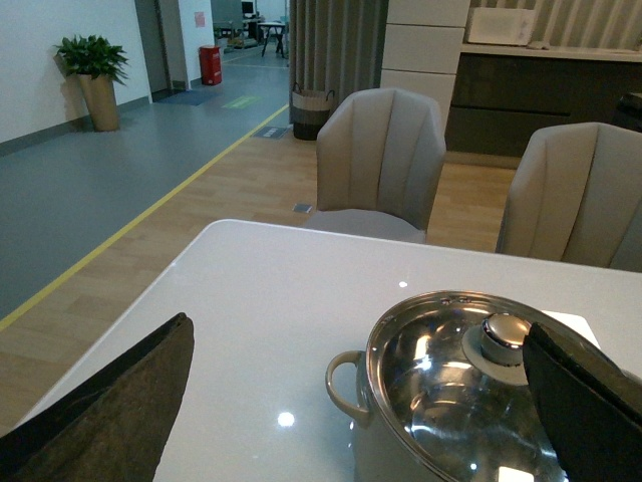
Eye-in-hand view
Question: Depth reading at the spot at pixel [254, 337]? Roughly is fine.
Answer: 61cm

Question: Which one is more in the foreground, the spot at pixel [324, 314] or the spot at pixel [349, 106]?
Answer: The spot at pixel [324, 314]

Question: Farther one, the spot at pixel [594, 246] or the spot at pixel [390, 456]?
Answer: The spot at pixel [594, 246]

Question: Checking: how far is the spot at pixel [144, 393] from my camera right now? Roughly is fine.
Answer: 8cm

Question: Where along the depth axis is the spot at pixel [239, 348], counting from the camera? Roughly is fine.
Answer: 59cm

